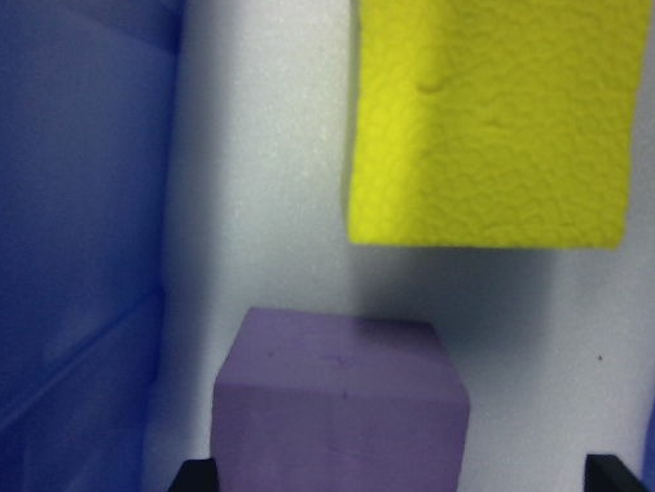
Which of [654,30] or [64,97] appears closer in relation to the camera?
[64,97]

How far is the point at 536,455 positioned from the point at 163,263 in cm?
14.0

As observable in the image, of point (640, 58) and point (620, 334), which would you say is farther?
point (620, 334)

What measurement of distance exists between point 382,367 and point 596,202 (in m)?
0.07

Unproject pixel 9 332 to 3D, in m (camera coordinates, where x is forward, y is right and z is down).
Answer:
(0.112, -0.058, 0.016)

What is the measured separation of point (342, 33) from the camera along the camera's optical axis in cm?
18.0

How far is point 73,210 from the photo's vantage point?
13.1 centimetres

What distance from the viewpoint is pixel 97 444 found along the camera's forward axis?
0.523ft

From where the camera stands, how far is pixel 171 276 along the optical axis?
0.632 feet

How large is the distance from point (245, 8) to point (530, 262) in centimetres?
11.7

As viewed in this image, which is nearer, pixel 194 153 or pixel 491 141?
pixel 491 141

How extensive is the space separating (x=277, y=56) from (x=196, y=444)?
12.8 cm

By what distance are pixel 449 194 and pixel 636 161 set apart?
9.3cm

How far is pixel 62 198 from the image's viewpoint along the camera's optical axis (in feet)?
0.41

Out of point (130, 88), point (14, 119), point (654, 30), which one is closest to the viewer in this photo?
point (14, 119)

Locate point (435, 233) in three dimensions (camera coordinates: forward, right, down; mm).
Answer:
(126, 23, -3)

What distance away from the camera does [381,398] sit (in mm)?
134

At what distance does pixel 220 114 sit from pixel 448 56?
0.283 ft

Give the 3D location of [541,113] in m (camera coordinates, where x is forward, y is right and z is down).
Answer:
(0.120, 0.043, -0.027)

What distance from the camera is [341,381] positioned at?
14.2 cm

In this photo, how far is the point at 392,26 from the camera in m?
0.12

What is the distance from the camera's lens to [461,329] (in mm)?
194

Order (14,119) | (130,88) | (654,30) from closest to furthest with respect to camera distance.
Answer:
1. (14,119)
2. (130,88)
3. (654,30)
